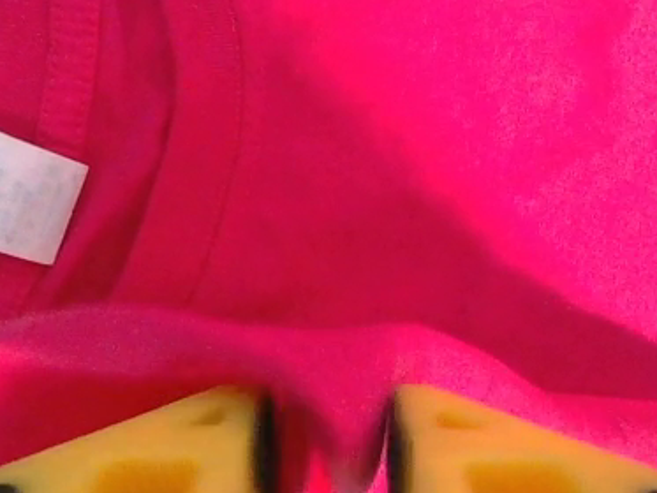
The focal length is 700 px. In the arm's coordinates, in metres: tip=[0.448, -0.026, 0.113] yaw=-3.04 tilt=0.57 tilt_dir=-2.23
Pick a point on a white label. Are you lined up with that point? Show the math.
White label: pixel (11, 192)
Where the gripper would land: (187, 279)
Offset right in the picture ≈ -0.041 m
Offset up in the picture ≈ 0.023 m
Picture right, in the arm's axes = (cos(yaw), sin(yaw)) = (cos(-3.04), sin(-3.04)) = (-0.995, -0.101)
Picture up, in the arm's axes = (-sin(yaw), cos(yaw)) = (0.101, -0.995)
Move = offset right × picture right + offset up × picture up = -0.041 × (-0.995, -0.101) + 0.023 × (0.101, -0.995) = (0.043, -0.019) m
New position = tip + move = (0.448, -0.026) + (0.043, -0.019) = (0.491, -0.045) m
Distance to move = √(0.043² + (-0.019)²) = 0.047 m
Lined up (within 0.02 m)? 0.047 ≥ 0.02, so no
